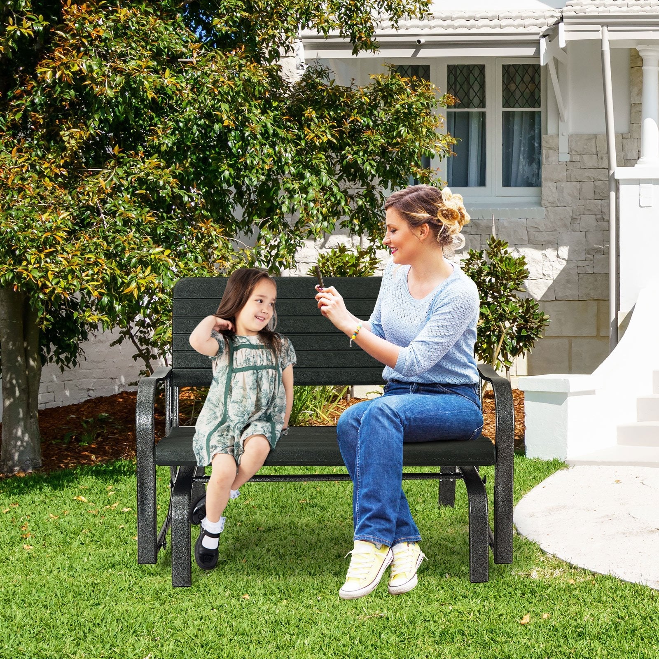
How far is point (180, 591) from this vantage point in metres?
3.31

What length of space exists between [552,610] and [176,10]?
4630mm

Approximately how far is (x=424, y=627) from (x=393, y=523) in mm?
373

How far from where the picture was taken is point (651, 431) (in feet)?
19.5

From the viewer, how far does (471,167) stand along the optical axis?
998 centimetres

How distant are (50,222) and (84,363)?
444 cm

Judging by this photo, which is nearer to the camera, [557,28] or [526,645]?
[526,645]

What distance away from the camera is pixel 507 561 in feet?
11.4

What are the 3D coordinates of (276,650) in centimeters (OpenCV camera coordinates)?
(-18, 107, 277)

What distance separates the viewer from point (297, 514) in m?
4.62

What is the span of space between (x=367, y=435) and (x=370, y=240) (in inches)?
143

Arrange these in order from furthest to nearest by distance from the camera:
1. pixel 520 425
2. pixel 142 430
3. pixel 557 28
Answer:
pixel 557 28 > pixel 520 425 > pixel 142 430

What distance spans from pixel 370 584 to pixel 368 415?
606 millimetres

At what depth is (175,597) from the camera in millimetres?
3246

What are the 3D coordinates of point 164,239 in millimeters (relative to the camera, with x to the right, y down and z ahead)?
(-1069, -587, 5375)

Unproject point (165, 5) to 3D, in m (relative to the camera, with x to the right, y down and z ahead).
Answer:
(-1.10, -2.17, 5.56)

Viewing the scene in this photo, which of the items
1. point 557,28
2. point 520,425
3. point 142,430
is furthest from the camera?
point 557,28

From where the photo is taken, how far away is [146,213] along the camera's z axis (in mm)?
5086

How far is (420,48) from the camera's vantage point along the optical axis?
9.10 meters

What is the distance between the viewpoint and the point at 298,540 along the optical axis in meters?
4.07

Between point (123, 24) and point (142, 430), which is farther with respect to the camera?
point (123, 24)

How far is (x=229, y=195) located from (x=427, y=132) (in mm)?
1678
